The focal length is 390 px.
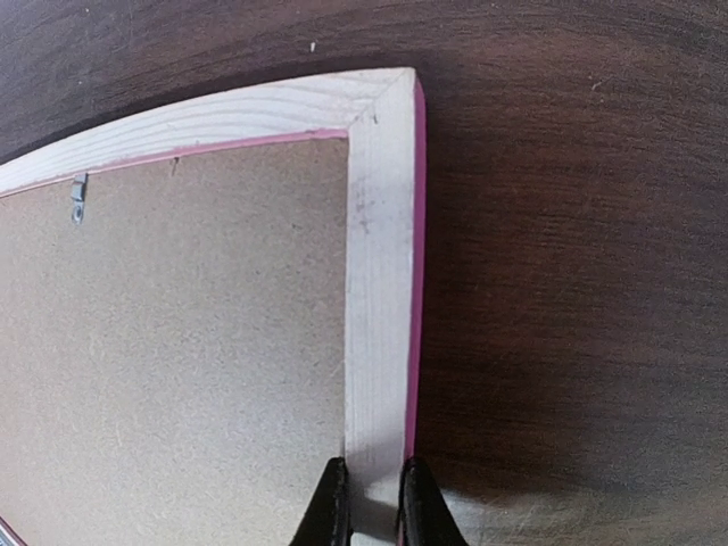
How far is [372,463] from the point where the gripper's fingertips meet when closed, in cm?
1.1

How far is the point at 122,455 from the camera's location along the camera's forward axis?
130mm

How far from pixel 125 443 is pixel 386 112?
158 mm

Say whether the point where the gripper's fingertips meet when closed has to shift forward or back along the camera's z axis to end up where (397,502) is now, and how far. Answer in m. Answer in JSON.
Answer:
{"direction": "back", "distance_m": 0.022}

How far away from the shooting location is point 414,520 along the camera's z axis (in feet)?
0.206

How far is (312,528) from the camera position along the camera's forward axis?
0.199 ft

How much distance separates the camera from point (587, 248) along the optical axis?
0.276 feet

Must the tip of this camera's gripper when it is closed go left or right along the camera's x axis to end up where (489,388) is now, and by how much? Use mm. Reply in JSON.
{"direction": "right", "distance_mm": 29}

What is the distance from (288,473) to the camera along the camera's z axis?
4.15 inches

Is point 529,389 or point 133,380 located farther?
point 133,380

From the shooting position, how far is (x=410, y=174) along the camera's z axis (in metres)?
0.082

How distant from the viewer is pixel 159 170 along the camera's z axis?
0.113 metres

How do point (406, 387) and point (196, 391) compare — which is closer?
point (406, 387)

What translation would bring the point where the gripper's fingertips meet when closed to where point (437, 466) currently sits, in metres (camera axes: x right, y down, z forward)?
(0.017, 0.000, 0.005)

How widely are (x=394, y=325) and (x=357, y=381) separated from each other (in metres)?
0.016

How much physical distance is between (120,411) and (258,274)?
93 mm

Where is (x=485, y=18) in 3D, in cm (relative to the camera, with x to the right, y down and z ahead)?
(3.1, -6.8, 8.6)

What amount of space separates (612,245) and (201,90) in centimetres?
12.9

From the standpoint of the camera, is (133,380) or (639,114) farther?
(133,380)

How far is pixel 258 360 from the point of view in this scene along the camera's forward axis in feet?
0.348

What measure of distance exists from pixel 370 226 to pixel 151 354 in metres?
0.092

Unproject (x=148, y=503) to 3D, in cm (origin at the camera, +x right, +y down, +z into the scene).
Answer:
(-9.6, 10.1, 12.7)

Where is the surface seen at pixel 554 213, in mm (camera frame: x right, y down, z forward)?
(45, -14, 86)

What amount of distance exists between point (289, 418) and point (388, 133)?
0.081 metres

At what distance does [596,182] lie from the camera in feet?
0.270
